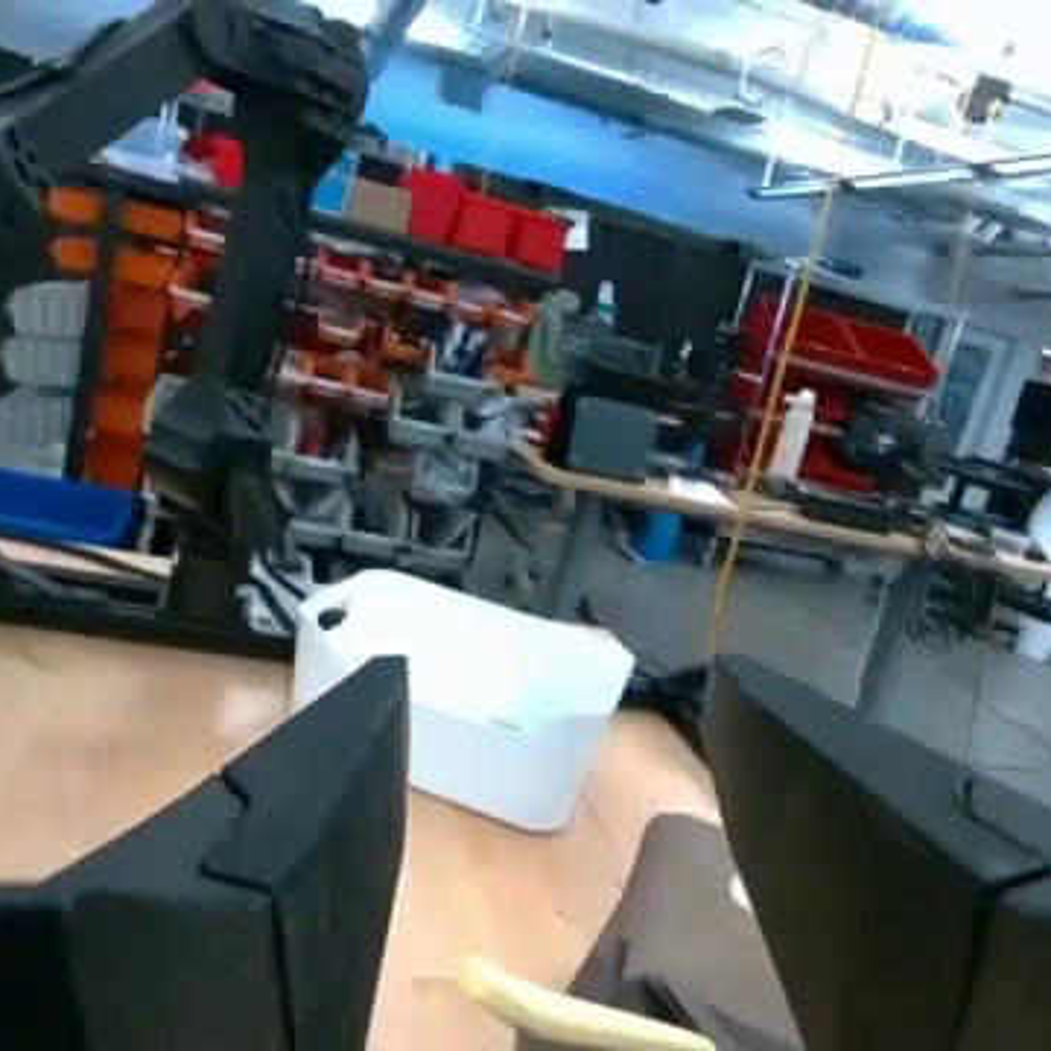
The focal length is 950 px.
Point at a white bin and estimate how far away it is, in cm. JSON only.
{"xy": [512, 672], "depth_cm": 64.9}
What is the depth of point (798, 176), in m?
5.029
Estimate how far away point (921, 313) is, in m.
5.211
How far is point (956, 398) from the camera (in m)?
5.207
